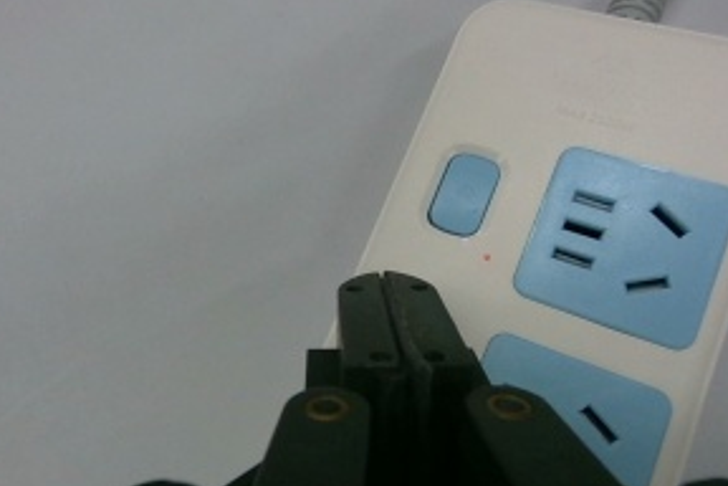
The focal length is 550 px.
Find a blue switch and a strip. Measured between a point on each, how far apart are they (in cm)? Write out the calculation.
Blue switch: pixel (463, 191), depth ≈ 11.8 cm
Strip: pixel (612, 117), depth ≈ 11.4 cm
Difference across the image ≈ 3.4 cm
Depth difference = 11.8 − 11.4 = 0.4 cm
Straight-line distance = √(difference across the image² + depth difference²) = √(3.4² + 0.4²) = 3.4 cm
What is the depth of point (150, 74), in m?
0.184
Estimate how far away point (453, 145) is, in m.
0.121
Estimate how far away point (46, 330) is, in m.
0.167
